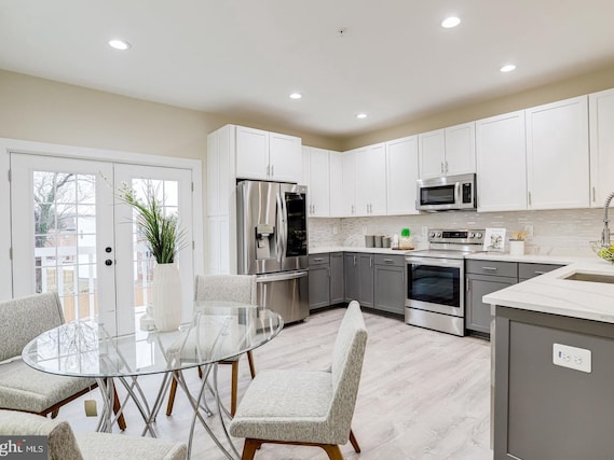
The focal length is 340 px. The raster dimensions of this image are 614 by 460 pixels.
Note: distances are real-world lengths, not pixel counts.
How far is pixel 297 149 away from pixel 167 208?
5.89ft

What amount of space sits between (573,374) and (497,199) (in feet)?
8.95

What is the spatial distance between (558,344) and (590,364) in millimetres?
119

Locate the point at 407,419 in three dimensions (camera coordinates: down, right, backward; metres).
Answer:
(1.22, 0.65, -2.18)

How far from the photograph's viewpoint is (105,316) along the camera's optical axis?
2249 millimetres

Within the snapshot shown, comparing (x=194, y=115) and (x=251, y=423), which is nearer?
(x=251, y=423)

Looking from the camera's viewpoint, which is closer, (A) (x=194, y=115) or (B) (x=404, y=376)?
(B) (x=404, y=376)

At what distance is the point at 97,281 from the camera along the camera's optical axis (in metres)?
3.58

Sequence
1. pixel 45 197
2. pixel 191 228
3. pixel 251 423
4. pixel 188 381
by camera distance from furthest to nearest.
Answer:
pixel 191 228 > pixel 45 197 > pixel 188 381 > pixel 251 423

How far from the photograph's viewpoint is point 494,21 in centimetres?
239

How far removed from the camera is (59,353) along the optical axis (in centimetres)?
167

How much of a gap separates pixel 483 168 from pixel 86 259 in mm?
4335

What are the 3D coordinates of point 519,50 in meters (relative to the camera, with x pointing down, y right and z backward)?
(-1.49, 1.76, -2.78)

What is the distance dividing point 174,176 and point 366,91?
2.40 metres

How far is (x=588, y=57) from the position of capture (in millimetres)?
2929

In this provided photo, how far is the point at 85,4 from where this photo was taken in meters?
2.23

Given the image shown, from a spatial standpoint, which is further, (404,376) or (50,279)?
(50,279)

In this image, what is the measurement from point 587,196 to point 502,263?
96cm

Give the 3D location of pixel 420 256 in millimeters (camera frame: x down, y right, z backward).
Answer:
(321, 1356, -4050)

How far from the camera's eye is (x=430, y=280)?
3.98 m

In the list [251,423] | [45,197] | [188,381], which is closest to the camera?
[251,423]

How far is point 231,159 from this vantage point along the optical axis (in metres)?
3.97

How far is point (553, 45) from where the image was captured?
2720 mm
